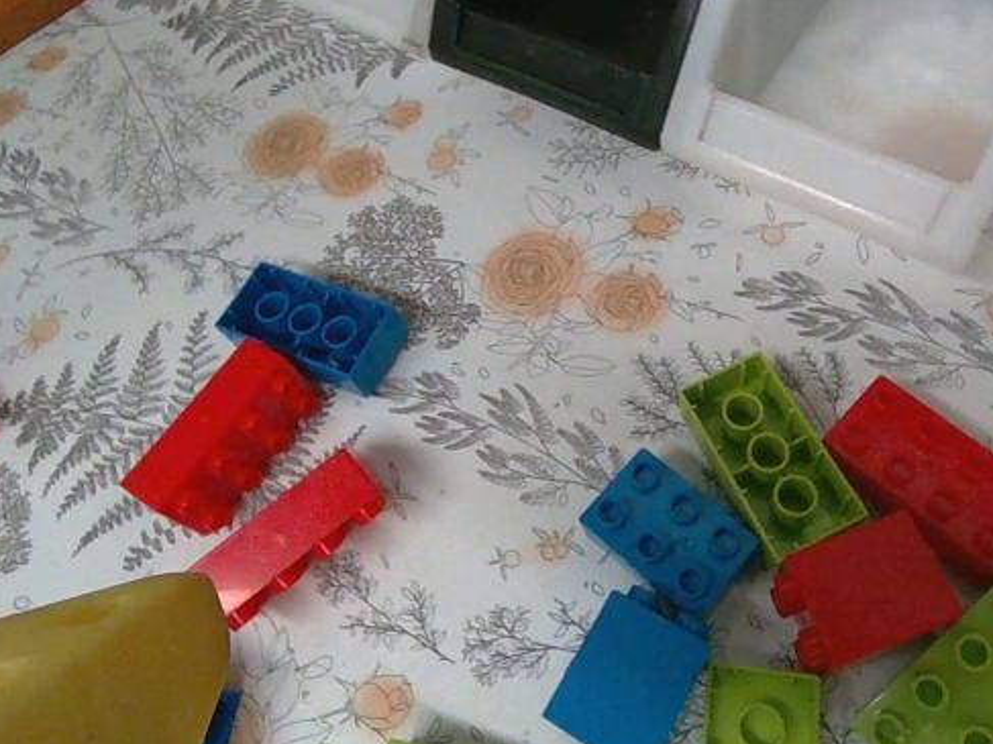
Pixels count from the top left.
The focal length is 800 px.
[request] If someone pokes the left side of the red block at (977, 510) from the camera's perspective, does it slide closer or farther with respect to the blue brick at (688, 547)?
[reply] Farther
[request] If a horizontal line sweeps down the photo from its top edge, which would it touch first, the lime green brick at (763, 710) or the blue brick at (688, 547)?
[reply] The blue brick
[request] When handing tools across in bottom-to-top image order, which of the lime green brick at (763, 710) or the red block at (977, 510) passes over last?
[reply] The red block
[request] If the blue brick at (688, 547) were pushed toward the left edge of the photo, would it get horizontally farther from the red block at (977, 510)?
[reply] Yes
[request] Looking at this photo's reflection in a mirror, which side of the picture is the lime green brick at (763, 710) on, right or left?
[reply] Left
